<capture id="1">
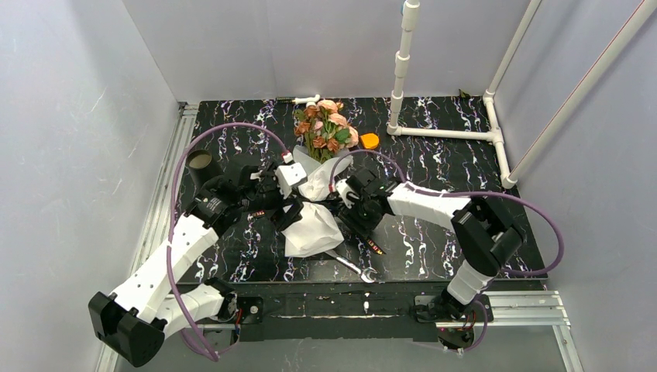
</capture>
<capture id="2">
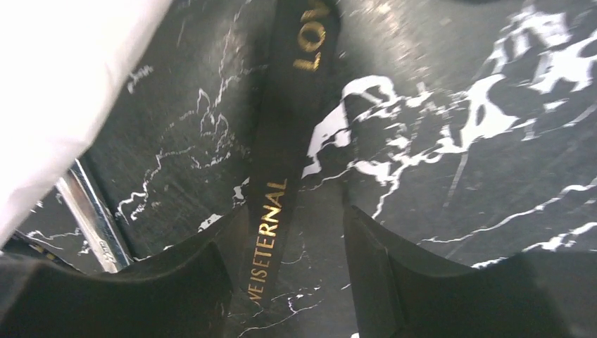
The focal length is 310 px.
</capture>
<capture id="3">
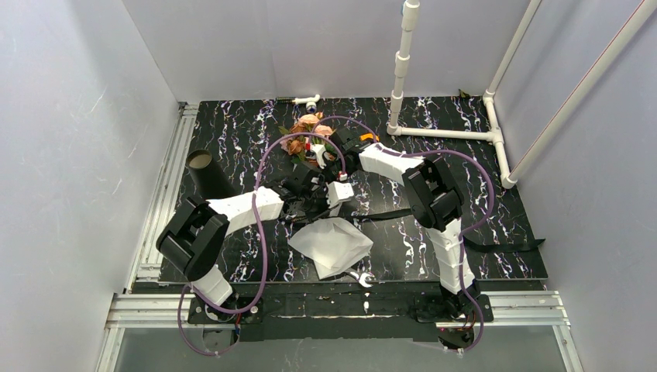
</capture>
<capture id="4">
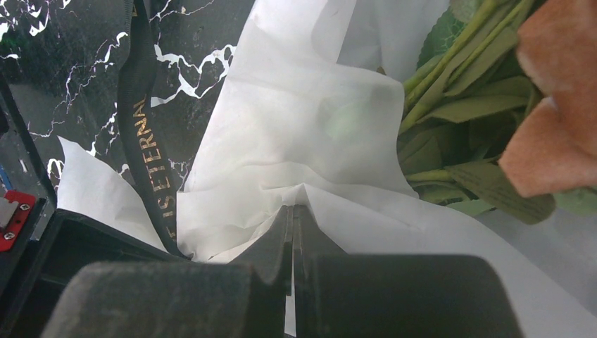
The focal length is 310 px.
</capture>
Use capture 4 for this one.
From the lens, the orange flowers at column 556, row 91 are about 6 cm away.
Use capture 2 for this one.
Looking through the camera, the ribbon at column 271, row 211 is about 16 cm away.
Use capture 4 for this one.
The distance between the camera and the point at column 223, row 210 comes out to 14 cm.
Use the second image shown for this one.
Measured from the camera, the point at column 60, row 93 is 7 cm away.
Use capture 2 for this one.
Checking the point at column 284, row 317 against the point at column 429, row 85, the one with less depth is the point at column 429, row 85.
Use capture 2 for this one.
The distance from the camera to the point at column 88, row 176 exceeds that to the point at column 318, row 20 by 4 cm.
